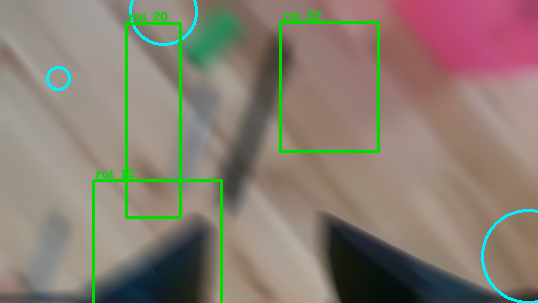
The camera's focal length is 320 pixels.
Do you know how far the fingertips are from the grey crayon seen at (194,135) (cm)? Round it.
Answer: 16 cm
